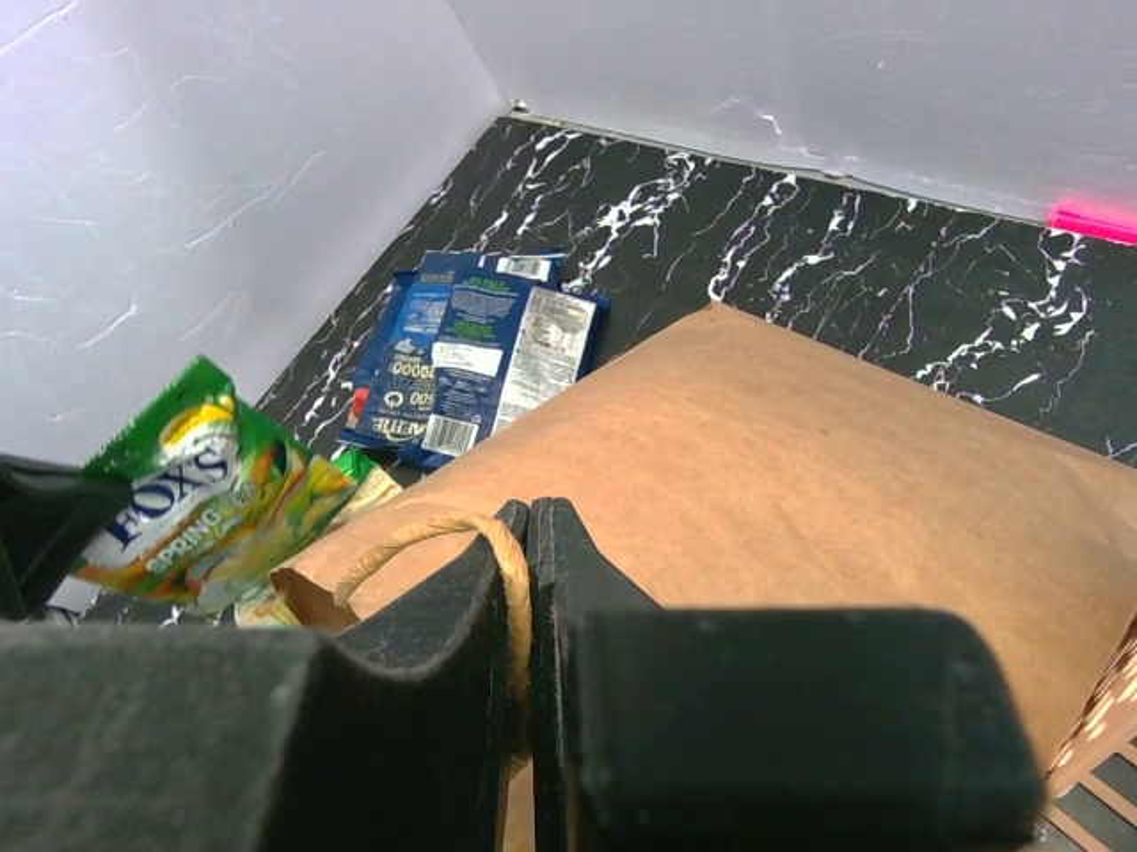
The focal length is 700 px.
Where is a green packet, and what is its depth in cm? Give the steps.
Pixel: (235, 496)
Endpoints: (114, 588), (276, 426)
Apparent span = sqrt((276 - 114)^2 + (588 - 426)^2) = 229 px
True span ≈ 12.0 cm
Distance = focal length * true span / apparent span = 700 * 12.0 / 229 = 36.7 cm
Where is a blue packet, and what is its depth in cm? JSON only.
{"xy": [516, 341], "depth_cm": 55.9}
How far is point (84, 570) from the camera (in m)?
0.351
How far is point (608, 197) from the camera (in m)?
0.673
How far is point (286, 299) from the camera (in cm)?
73.6
